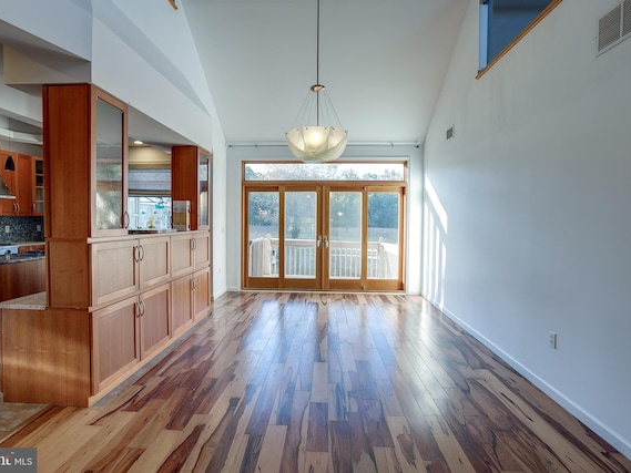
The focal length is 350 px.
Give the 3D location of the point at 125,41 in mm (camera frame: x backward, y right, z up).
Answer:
(-2882, -1571, 1617)

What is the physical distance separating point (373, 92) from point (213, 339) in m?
4.24

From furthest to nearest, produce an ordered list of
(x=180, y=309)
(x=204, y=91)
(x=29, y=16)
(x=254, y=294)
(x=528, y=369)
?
(x=254, y=294), (x=204, y=91), (x=180, y=309), (x=528, y=369), (x=29, y=16)

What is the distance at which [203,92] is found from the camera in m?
4.99

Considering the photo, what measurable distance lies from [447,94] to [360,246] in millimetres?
2918

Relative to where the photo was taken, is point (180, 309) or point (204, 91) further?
point (204, 91)

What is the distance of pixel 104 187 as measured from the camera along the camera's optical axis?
2.71 m

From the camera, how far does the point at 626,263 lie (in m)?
2.10

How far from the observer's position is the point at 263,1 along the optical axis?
4.22m

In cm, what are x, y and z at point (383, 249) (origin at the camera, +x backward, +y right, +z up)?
(-660, 128, -25)

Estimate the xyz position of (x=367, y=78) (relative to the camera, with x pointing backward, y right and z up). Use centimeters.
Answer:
(-517, 77, 235)

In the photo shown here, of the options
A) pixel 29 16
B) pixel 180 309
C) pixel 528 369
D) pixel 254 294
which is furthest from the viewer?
pixel 254 294

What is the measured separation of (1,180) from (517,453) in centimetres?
633

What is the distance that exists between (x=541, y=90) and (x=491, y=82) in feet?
3.15

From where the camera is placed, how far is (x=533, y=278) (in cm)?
301

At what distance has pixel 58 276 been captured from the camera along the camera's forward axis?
99.4 inches

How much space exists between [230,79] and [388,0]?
2425mm

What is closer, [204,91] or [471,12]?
[471,12]

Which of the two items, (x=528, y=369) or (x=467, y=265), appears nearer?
(x=528, y=369)

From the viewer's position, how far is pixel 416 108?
18.6ft

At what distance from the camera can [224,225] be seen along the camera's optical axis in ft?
21.1

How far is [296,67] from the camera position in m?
5.01

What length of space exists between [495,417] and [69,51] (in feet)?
12.5
